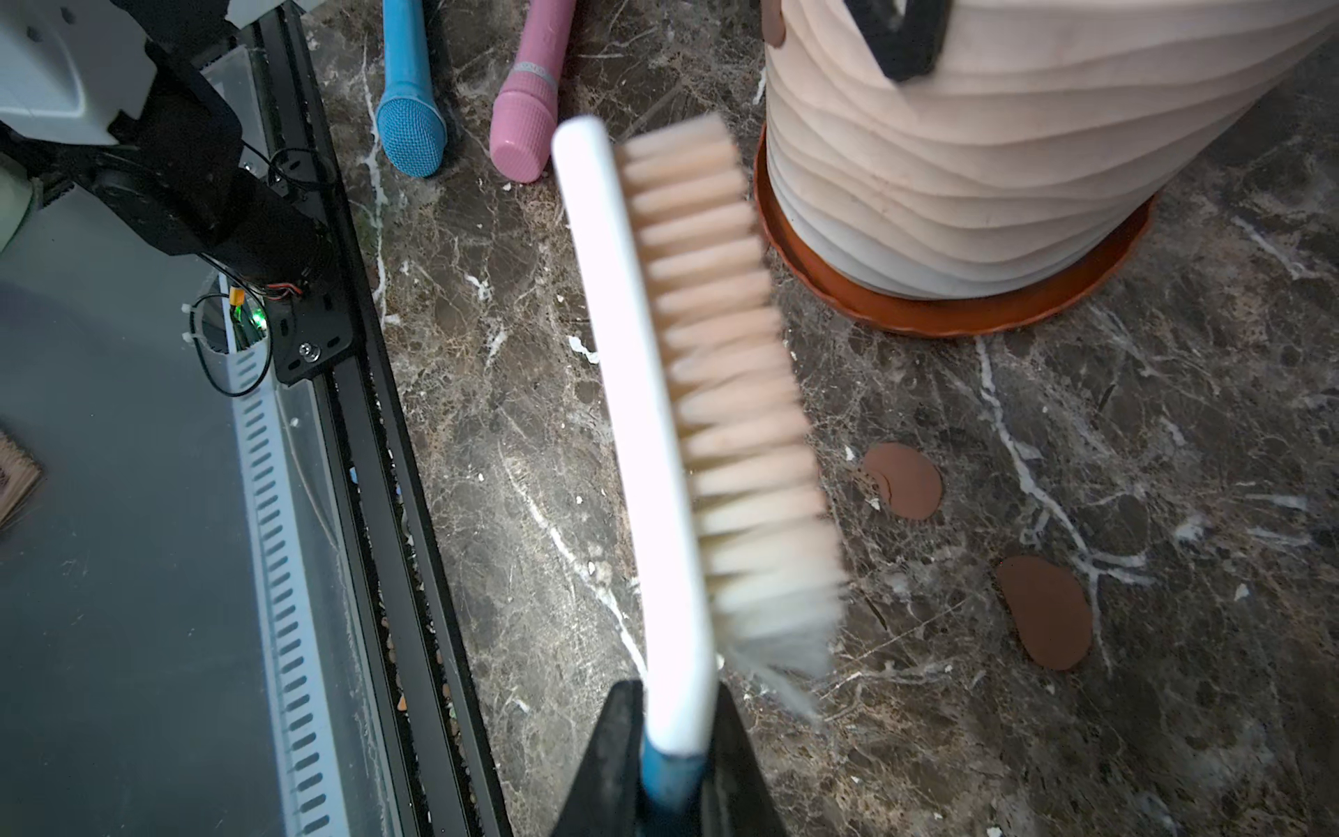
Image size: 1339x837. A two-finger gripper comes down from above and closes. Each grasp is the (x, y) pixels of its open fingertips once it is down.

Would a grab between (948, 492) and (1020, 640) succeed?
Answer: No

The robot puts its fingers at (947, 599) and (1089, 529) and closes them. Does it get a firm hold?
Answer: Yes

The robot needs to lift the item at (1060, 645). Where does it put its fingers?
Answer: [[993, 631], [1093, 582]]

